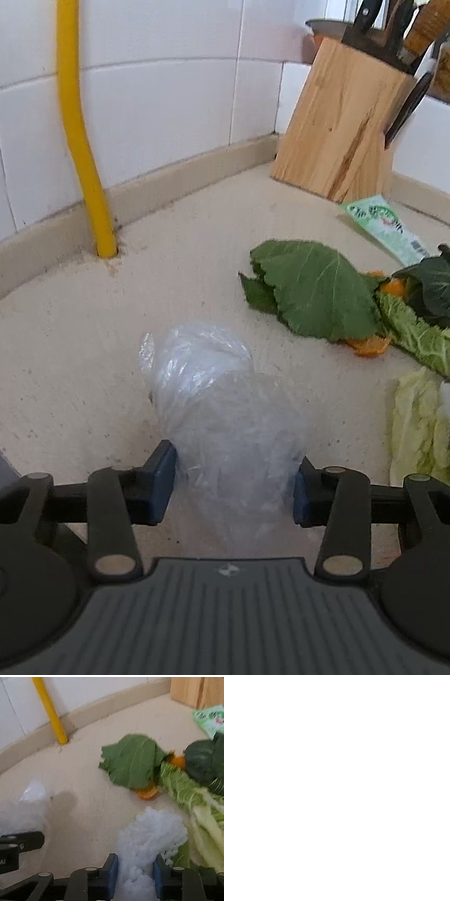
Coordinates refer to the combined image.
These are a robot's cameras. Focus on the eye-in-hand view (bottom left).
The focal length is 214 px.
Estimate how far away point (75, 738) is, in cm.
40.7
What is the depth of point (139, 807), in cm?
26.5
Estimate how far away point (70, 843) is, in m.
0.24
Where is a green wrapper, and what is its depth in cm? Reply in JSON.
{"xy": [217, 722], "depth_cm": 34.6}
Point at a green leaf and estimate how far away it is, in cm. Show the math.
Pixel: (131, 760)
Edge pixels: (111, 780), (152, 738)
Size in the image = √((152 - 111)² + (780 - 738)²) = 59 px
Actual size ≈ 8.4 cm
Depth = focal length × actual size / size in the image = 214 × 8.4 / 59 = 30.5 cm
